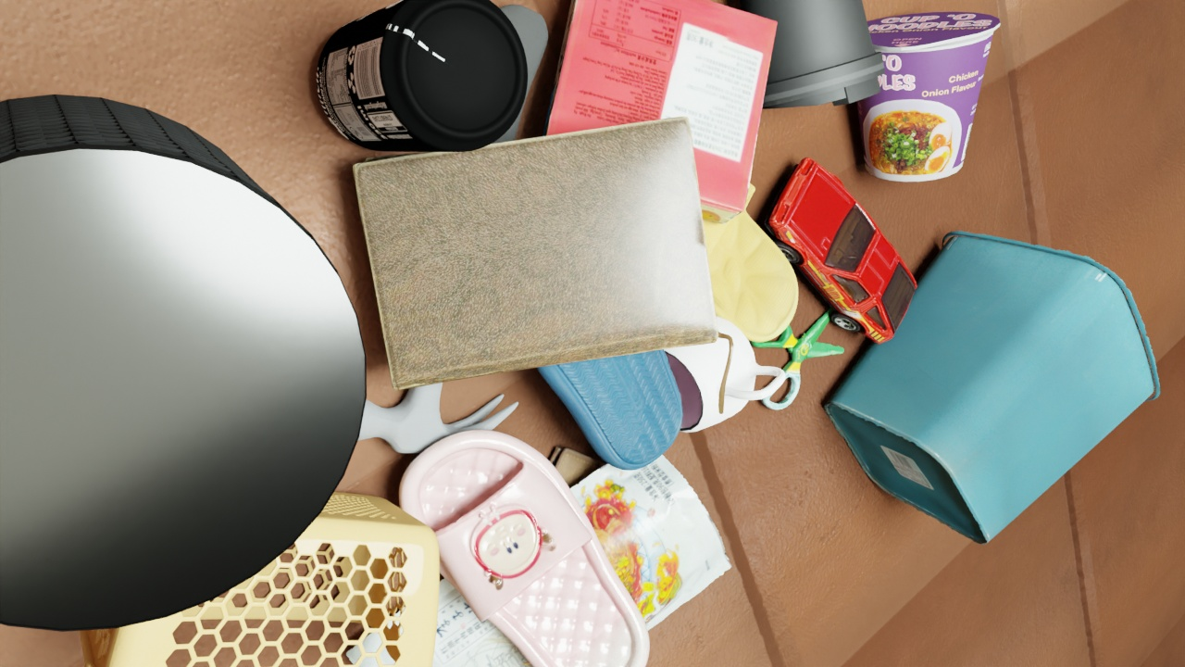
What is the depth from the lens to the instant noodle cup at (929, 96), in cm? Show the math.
Edges: (928, 12), (928, 181)
Real size across the view ~ 14.5 cm
Size in pixels = 181 - 12 = 169 px
Focal length ~ 850 px
Distance from the camera = focal length * real size / size in pixels = 850 * 14.5 / 169 = 72.9 cm
